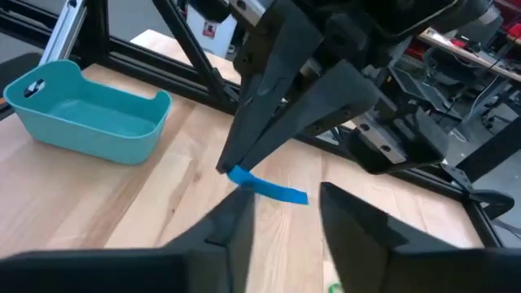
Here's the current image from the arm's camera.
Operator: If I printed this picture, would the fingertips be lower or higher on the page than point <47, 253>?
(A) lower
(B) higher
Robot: B
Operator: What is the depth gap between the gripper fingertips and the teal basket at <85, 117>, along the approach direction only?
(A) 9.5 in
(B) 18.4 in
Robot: A
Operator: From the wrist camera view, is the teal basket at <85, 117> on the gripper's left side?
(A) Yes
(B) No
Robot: A
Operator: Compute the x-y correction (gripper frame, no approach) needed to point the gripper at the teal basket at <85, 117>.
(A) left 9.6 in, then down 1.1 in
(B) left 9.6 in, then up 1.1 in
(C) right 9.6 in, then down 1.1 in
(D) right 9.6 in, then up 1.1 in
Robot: A
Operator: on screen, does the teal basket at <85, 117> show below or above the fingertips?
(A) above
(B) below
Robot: A
